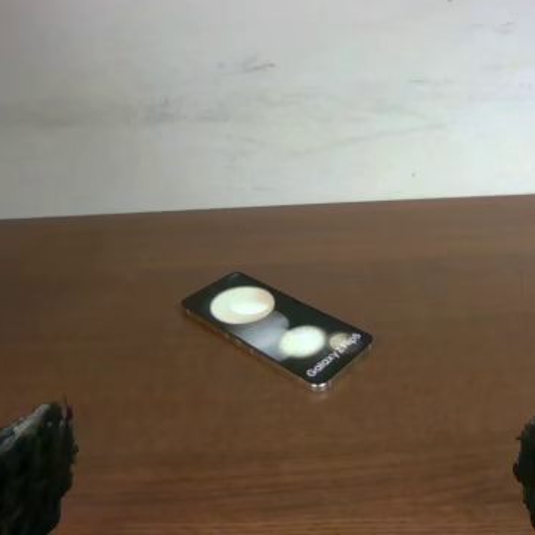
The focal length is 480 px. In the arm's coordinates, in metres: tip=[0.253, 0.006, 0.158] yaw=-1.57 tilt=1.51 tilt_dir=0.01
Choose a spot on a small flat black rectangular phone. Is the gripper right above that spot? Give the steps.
Small flat black rectangular phone: pixel (274, 330)
Spot straight below the gripper: below the picture
Error right in the picture ≈ -0.037 m
Error up in the picture ≈ 0.248 m
Picture right, in the arm's axes = (cos(yaw), sin(yaw)) = (cos(-1.57), sin(-1.57)) = (0.001, -1.000)
Picture up, in the arm's axes = (-sin(yaw), cos(yaw)) = (1.000, 0.001)
Move = error right · picture right + error up · picture up = -0.037 · (0.001, -1.000) + 0.248 · (1.000, 0.001) = (0.248, 0.037) m
Goal = tip + move = (0.253, 0.006) + (0.248, 0.037) = (0.501, 0.043) m
Distance to move = √(0.248² + 0.037²) = 0.251 m
Lined up (within 0.02 m)? 0.251 ≥ 0.02, so no
